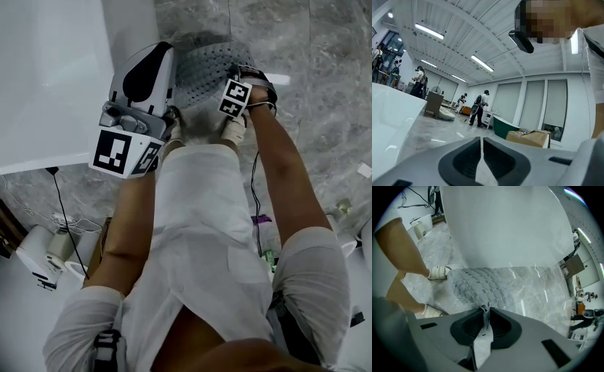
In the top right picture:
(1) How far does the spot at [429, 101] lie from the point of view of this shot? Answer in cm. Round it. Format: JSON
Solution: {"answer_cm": 176}
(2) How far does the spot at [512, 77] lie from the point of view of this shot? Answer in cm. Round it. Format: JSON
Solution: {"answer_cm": 376}
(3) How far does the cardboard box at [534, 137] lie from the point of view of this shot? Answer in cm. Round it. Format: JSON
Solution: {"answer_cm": 107}
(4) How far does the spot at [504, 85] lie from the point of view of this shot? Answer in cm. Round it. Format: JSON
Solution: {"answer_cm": 439}
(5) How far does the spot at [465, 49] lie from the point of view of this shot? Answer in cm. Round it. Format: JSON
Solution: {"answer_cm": 291}
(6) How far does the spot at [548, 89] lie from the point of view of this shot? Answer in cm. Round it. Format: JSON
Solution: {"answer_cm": 256}
